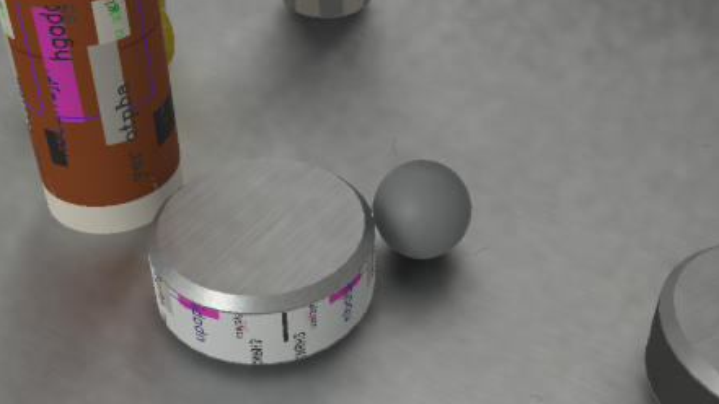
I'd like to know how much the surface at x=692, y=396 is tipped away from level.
Approximately 90 deg
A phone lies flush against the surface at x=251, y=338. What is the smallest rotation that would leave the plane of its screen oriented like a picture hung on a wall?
Approximately 0 deg
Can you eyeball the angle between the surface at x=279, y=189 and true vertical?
Approximately 90 deg
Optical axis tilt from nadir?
Approximately 50 deg
